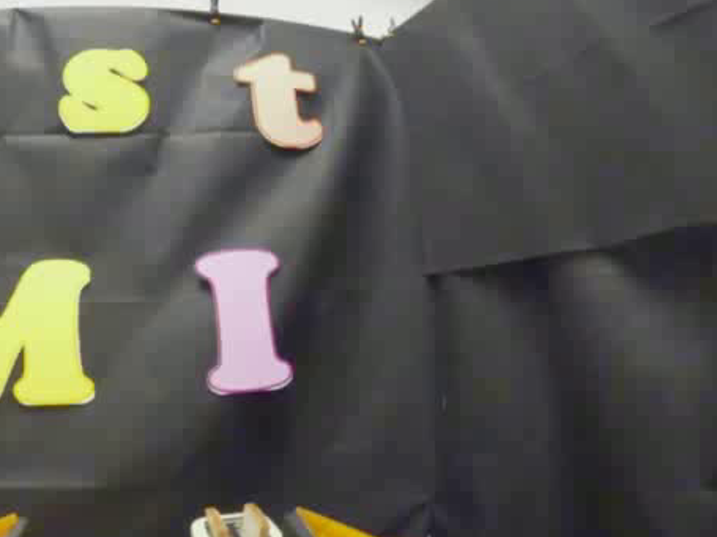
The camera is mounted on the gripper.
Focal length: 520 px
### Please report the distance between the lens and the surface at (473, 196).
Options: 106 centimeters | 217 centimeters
106 centimeters

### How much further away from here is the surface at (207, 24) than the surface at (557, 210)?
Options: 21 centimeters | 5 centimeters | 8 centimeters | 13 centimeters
21 centimeters

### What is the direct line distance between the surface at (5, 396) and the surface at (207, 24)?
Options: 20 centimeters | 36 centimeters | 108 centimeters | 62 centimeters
108 centimeters

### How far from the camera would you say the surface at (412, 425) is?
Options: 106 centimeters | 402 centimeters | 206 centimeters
106 centimeters

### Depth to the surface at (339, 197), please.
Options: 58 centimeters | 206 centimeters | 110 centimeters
110 centimeters

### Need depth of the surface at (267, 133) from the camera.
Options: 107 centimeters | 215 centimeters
107 centimeters

